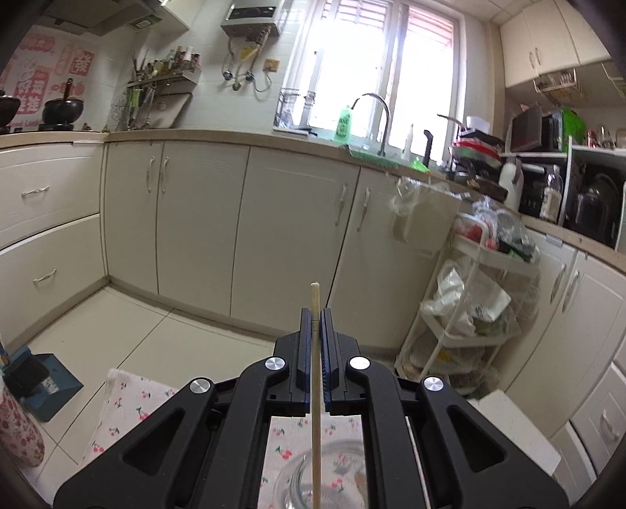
Give the pixel coordinates of a sink counter. Don't guess: give not visible if it isn't shown.
=> (364, 153)
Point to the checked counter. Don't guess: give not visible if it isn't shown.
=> not visible
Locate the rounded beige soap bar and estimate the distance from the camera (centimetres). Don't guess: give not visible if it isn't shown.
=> not visible
